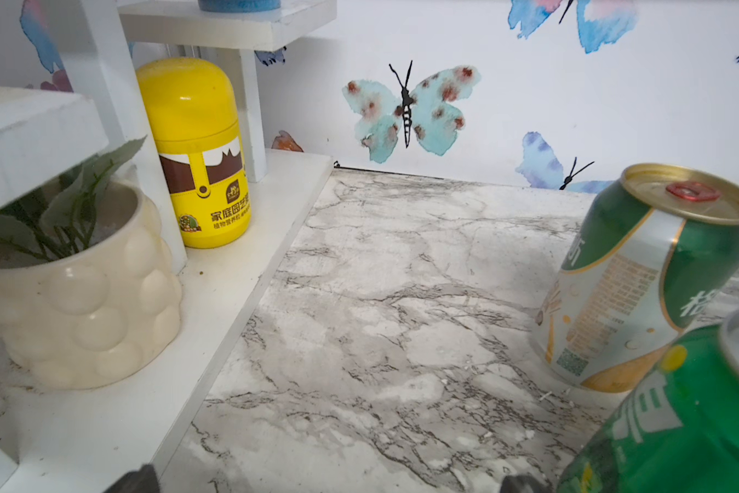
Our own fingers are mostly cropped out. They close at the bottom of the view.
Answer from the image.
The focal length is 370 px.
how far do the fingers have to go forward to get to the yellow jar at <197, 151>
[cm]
20 centimeters
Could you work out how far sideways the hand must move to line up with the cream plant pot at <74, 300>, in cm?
12 centimeters to the left
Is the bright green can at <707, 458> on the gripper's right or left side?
right
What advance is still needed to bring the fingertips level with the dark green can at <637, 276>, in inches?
4 inches
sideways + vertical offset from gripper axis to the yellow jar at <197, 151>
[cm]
9 centimeters to the left, then 5 centimeters up
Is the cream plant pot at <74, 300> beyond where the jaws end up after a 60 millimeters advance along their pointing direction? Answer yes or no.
yes
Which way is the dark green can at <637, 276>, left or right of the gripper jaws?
right
